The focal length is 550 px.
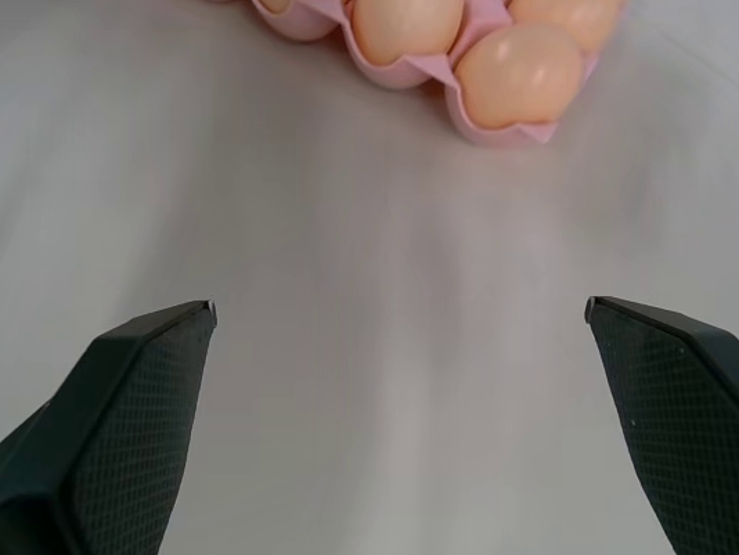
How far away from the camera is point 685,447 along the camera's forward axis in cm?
7.2

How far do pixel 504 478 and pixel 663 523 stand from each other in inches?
3.61

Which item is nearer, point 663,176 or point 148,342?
point 148,342

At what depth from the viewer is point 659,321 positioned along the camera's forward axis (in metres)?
0.079

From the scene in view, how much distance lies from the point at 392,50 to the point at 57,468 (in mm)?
175

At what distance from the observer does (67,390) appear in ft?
0.217

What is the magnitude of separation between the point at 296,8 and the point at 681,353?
182 millimetres

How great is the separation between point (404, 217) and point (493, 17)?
8.2 cm

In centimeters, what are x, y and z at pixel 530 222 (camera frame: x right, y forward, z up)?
(6.3, 21.2, 2.1)

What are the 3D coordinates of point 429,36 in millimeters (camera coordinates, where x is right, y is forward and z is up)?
(21, 191, 85)

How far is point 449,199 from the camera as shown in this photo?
210 mm

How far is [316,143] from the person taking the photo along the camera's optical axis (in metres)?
0.209

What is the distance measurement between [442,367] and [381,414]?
26 mm

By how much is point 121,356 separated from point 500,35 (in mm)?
171

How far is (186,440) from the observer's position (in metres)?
0.090

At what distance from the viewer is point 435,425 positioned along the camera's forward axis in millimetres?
171

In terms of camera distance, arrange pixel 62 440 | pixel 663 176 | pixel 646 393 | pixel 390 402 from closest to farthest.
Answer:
pixel 62 440, pixel 646 393, pixel 390 402, pixel 663 176

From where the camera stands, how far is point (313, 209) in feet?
0.642

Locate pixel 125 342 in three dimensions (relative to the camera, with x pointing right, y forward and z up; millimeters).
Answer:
(-33, 73, -9)

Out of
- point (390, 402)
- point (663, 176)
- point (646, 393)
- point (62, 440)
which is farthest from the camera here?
point (663, 176)

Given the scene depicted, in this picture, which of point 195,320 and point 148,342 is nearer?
point 148,342

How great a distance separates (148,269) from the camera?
17.4cm

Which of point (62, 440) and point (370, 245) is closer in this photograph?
point (62, 440)
